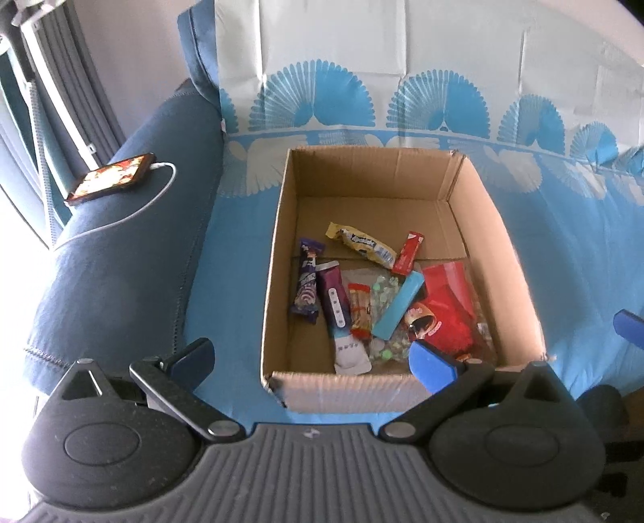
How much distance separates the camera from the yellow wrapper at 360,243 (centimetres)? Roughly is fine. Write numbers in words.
forty-one centimetres
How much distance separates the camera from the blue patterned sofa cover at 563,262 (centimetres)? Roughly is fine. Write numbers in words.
forty-three centimetres
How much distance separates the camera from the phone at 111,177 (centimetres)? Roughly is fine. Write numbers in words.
thirty-six centimetres
